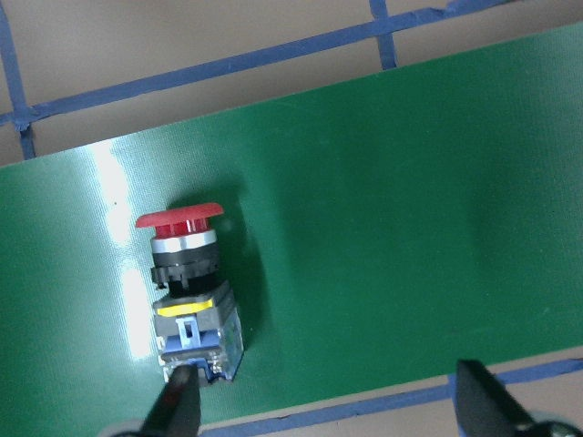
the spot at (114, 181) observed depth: 210mm
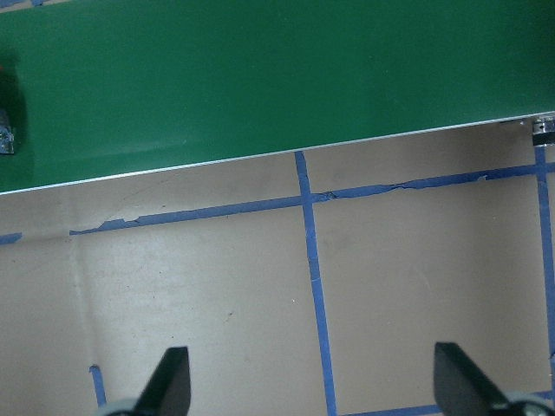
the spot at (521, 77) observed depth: 332mm
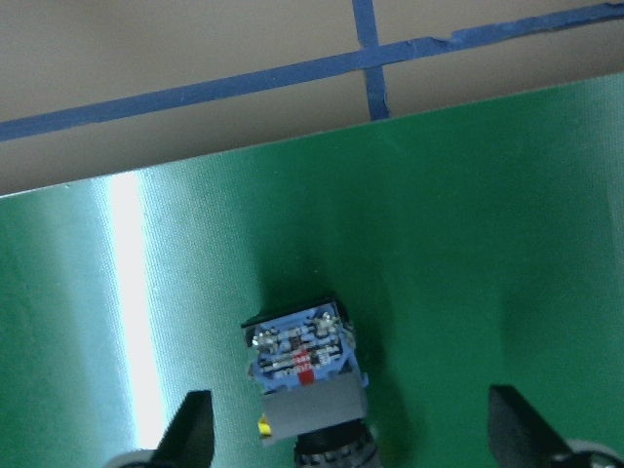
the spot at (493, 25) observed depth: 228mm
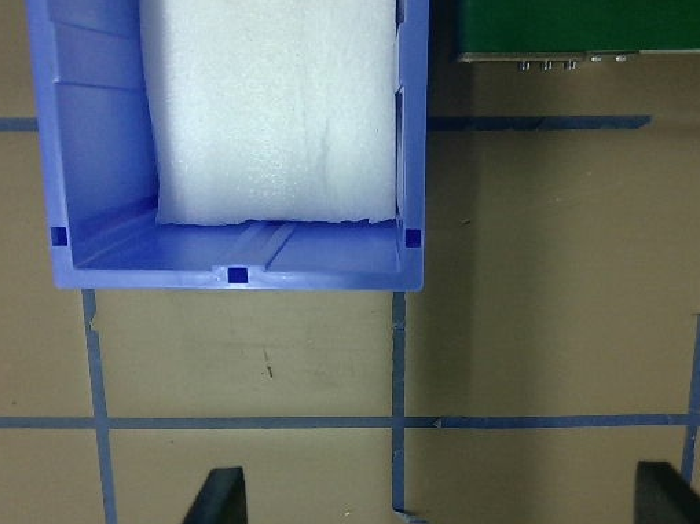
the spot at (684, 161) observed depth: 460mm
